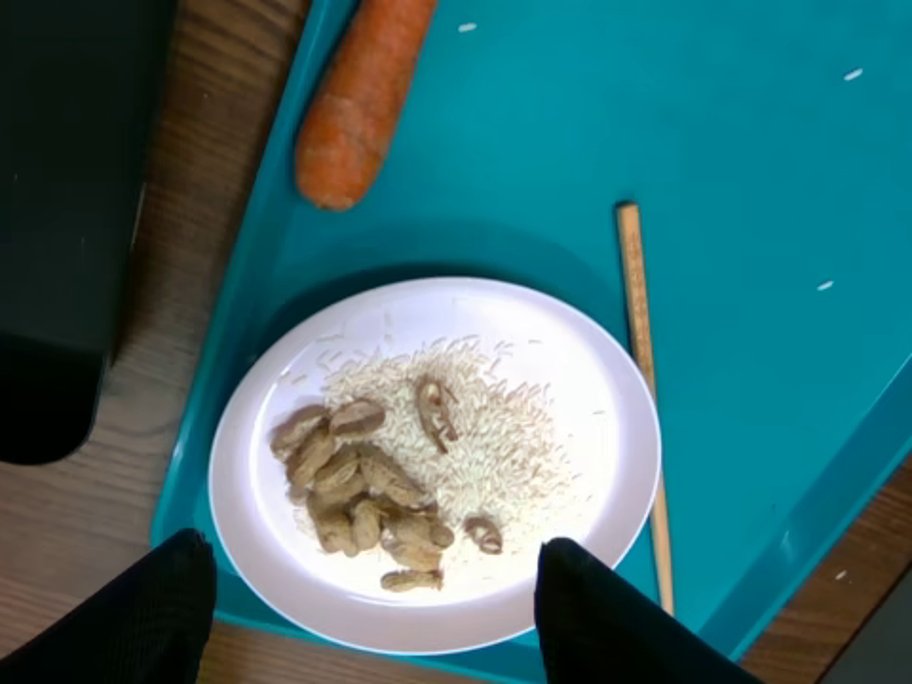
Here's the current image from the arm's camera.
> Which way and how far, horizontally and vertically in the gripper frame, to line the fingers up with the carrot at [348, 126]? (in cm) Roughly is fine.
1 left, 5 up
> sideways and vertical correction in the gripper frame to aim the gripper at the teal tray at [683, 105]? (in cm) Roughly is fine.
11 right, 5 up
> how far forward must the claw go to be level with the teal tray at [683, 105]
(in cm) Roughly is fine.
16
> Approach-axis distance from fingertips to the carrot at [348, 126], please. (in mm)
127
